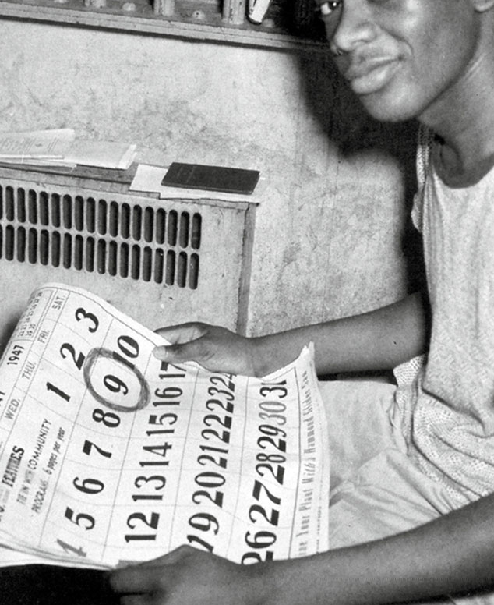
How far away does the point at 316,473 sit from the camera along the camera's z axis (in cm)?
117

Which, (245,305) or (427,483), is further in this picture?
(245,305)

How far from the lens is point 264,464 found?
117cm

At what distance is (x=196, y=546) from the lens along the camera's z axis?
1052 millimetres

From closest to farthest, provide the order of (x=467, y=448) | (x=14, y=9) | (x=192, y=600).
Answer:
(x=192, y=600)
(x=467, y=448)
(x=14, y=9)

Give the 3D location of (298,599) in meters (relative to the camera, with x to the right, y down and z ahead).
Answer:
(0.05, 0.28, 1.02)

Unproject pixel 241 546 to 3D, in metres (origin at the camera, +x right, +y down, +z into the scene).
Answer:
(-0.01, 0.25, 1.07)

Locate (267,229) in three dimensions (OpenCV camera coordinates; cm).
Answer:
(4, -13, 189)

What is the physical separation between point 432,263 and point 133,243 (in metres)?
0.75

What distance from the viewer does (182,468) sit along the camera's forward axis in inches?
44.8

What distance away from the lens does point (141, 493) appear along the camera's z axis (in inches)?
43.4

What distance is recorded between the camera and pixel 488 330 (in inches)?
43.0

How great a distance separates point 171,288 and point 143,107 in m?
0.32

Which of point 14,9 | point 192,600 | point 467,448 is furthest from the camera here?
point 14,9

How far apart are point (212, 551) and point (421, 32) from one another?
1.85 ft

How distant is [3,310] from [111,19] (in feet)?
1.86

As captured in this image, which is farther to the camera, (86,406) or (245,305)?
(245,305)

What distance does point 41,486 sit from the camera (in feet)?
3.51

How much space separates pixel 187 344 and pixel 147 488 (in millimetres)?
293

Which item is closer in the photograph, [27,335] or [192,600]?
[192,600]

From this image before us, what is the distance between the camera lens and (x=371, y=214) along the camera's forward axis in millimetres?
1865

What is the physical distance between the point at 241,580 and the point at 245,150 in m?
0.99

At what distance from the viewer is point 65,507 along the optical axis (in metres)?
1.06
